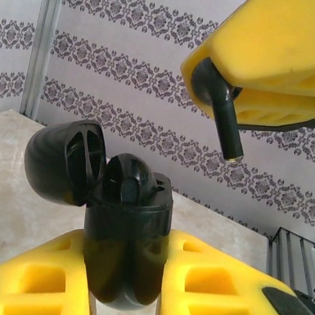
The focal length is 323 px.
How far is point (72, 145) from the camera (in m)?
0.08
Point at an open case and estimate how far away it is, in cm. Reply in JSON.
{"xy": [128, 221], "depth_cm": 6.8}
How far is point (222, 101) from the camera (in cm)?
9.2
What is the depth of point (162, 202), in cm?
7.2
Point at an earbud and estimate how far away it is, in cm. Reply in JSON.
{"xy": [224, 119], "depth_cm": 9.2}
